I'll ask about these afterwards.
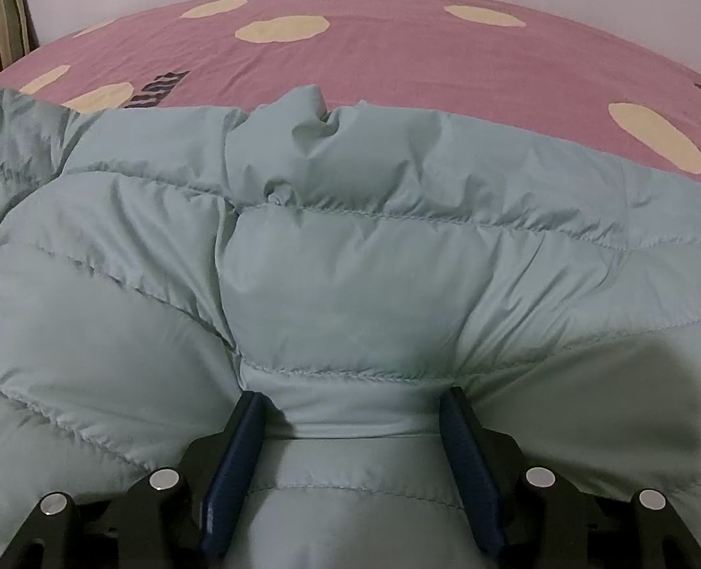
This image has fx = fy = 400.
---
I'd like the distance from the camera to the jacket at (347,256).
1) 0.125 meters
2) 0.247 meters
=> 1)
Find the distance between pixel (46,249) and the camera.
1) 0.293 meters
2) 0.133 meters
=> 2)
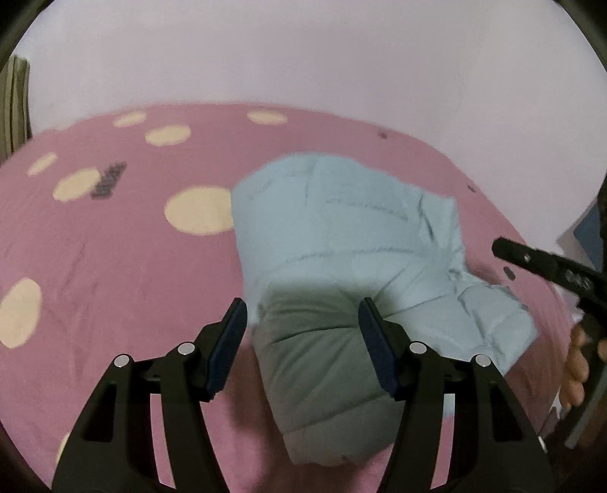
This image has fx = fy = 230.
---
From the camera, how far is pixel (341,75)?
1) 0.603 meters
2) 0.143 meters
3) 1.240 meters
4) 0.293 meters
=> 1)
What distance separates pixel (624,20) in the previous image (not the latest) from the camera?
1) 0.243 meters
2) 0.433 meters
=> 2)
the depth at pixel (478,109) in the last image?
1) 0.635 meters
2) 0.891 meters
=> 1)
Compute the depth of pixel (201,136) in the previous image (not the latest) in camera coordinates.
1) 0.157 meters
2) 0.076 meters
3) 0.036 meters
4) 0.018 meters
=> 1)
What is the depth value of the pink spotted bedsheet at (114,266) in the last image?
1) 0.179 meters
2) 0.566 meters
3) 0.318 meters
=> 1)
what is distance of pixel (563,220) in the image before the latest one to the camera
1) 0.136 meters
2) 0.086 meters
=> 1)
